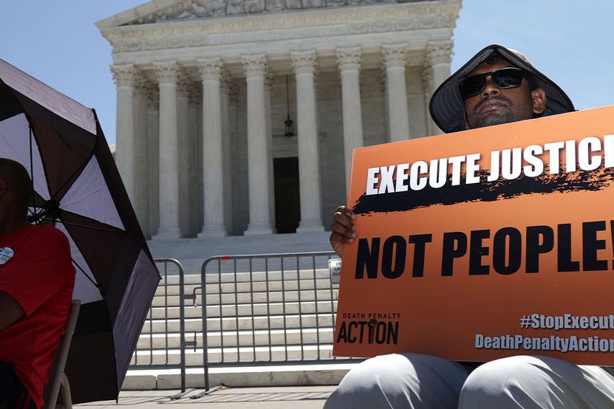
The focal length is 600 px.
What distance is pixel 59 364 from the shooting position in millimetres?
2971

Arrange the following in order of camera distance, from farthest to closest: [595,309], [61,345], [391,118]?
[391,118], [61,345], [595,309]

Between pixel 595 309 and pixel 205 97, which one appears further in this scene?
pixel 205 97

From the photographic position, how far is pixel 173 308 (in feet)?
36.0

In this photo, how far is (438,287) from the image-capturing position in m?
2.29

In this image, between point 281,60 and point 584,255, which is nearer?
point 584,255

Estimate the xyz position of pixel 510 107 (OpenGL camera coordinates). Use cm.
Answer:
(94, 45, -269)

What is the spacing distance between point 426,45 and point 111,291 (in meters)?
24.5

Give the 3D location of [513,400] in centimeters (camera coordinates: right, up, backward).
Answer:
(57, -54, -164)

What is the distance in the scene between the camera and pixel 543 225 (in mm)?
2153

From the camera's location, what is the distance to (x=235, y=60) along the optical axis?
1083 inches

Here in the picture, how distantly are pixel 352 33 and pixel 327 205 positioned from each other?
843 cm

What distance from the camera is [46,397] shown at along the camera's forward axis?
328 centimetres

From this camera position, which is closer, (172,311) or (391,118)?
(172,311)

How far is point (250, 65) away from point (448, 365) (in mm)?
26176

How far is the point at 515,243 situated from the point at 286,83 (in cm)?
2984

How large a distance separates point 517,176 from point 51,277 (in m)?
2.07

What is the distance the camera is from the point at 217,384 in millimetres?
7265

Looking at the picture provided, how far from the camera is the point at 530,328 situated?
80.0 inches

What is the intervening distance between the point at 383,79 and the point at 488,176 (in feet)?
92.5

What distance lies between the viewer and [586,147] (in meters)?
2.18

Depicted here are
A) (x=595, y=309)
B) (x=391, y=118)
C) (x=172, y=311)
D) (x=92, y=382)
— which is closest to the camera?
(x=595, y=309)

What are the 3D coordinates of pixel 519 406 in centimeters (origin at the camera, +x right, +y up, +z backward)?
(59, -56, -163)
